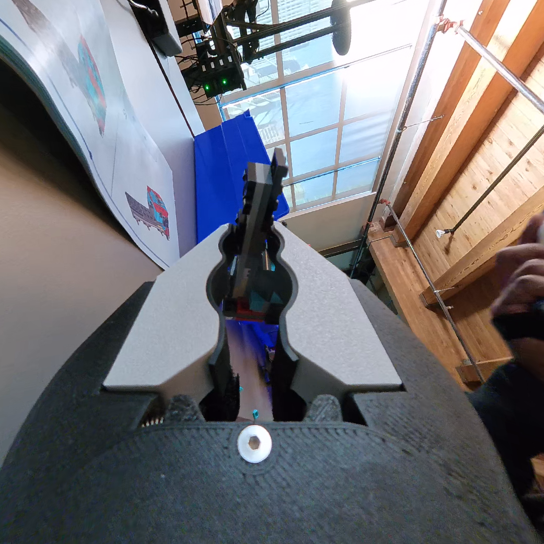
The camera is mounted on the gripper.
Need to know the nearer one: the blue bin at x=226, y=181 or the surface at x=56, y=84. the surface at x=56, y=84
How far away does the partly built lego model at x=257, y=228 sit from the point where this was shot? 122 mm
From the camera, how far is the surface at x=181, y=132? 373 mm
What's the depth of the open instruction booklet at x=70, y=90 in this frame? 101 mm
